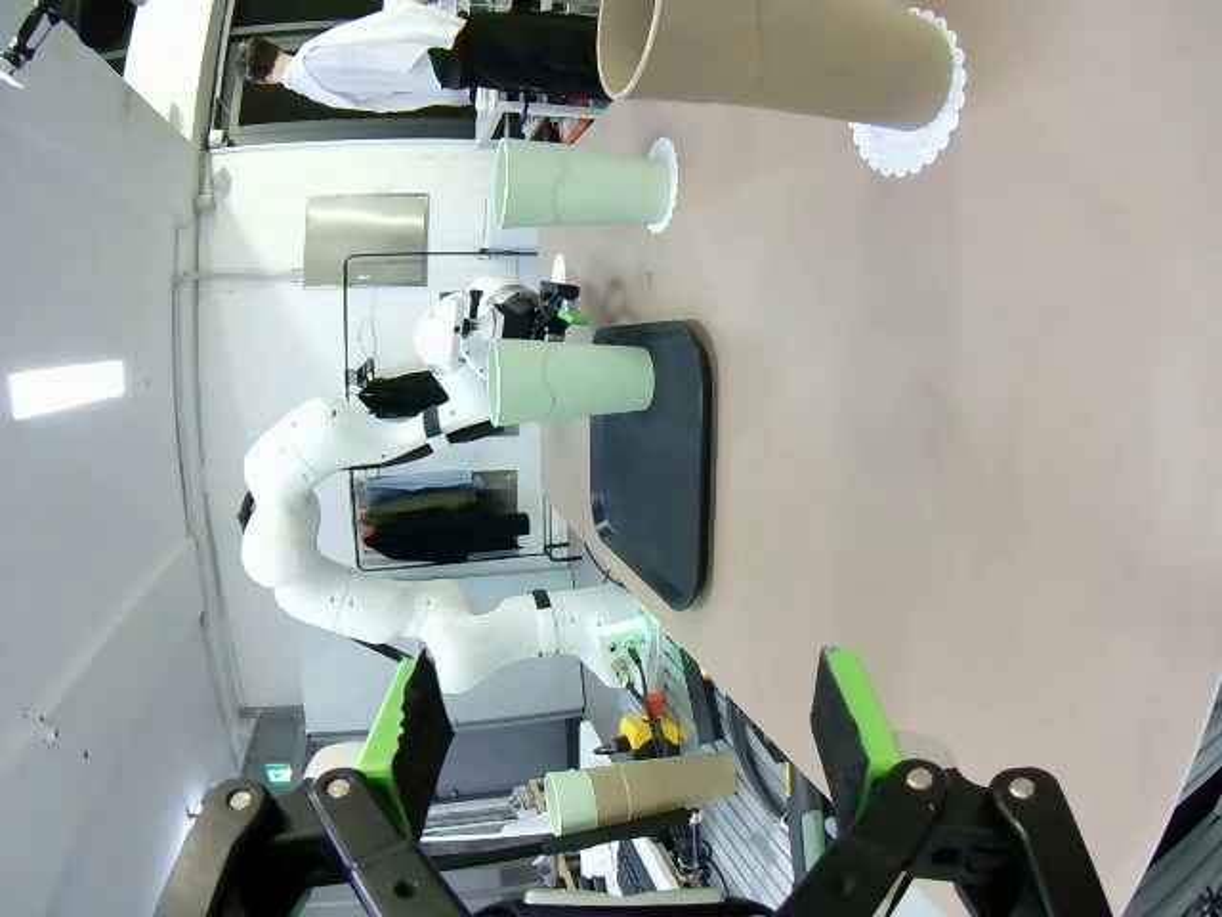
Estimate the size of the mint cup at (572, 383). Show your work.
Actual size: about 16.3 cm
Opposite edges: (489, 383), (653, 383)
Size in pixels = 653 - 489 = 164 px
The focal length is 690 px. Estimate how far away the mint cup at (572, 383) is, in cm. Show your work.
Distance from the camera = focal length * actual size / size in pixels = 690 * 16.3 / 164 = 68.6 cm
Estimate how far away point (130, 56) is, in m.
2.99
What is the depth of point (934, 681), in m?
0.33
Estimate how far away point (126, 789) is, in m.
2.40
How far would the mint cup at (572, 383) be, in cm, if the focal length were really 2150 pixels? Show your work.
Distance from the camera = focal length * actual size / size in pixels = 2150 * 16.3 / 164 = 213.7 cm
